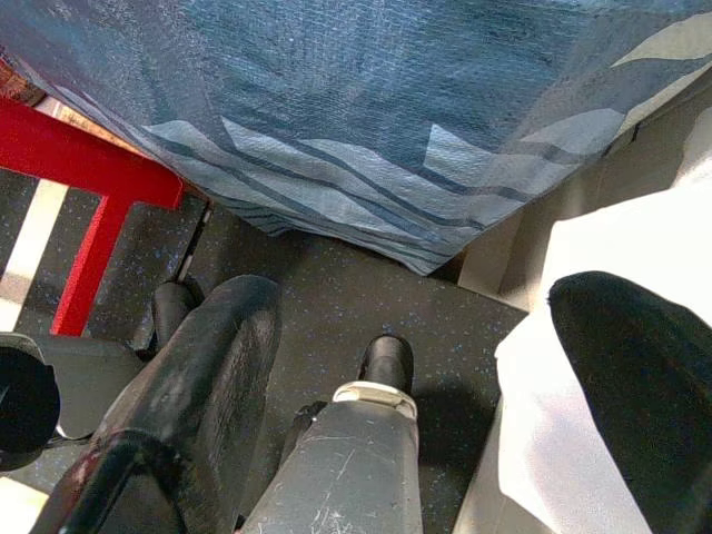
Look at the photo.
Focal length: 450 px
the dark speckled floor seen at [335, 279] depth: 64.1 centimeters
the surface at [287, 100] depth: 23.8 centimeters
est. distance the surface at [287, 385] to the dark speckled floor seen at [335, 279]: 16.7 centimeters
the surface at [574, 119] z-depth: 22.3 centimeters
the surface at [450, 183] distance to camera: 27.4 centimeters
farther from camera (the surface at [273, 294] vs the surface at [39, 396]): the surface at [39, 396]
spatial distance the surface at [39, 396] to the surface at [128, 257]: 35.8 centimeters
the surface at [287, 385] depth: 64.4 centimeters
